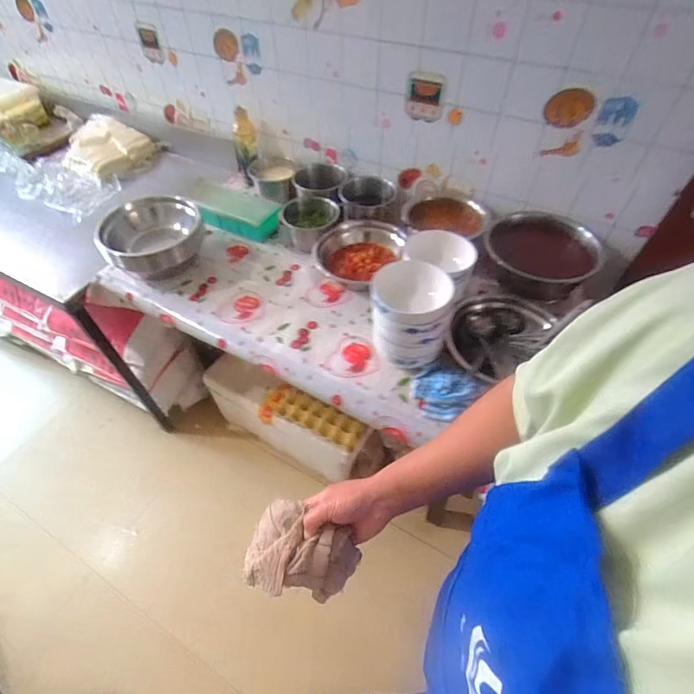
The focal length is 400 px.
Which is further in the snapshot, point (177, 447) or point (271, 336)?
point (177, 447)

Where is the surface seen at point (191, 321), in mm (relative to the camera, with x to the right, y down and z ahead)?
(-372, -60, 949)

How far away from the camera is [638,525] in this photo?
0.663 feet

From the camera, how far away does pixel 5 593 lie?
3.975ft

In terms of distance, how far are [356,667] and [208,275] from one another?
1177 mm

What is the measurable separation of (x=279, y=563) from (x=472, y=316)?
61.4 cm

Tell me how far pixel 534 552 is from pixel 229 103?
1.360 metres

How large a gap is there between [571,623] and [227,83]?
1.349 m

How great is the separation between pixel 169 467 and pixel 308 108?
4.284ft

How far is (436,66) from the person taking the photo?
805 mm

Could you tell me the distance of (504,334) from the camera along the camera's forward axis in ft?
2.755

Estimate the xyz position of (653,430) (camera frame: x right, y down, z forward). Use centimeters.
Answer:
(15.8, 4.3, 20.4)

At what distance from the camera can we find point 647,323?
0.239 metres

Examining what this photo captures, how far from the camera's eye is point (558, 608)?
0.208 metres

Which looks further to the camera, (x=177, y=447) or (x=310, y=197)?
(x=177, y=447)

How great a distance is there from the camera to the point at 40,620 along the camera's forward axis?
46.03 inches

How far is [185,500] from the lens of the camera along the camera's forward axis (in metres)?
1.433

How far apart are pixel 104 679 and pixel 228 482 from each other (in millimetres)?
605

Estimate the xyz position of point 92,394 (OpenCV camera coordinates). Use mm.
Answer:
(-1042, 194, 1622)

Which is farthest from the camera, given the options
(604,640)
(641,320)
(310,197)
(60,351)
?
(60,351)

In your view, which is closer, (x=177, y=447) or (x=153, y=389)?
(x=153, y=389)

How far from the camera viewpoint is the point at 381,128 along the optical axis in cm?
105.6

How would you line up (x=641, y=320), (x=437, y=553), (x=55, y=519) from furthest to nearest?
1. (x=55, y=519)
2. (x=437, y=553)
3. (x=641, y=320)
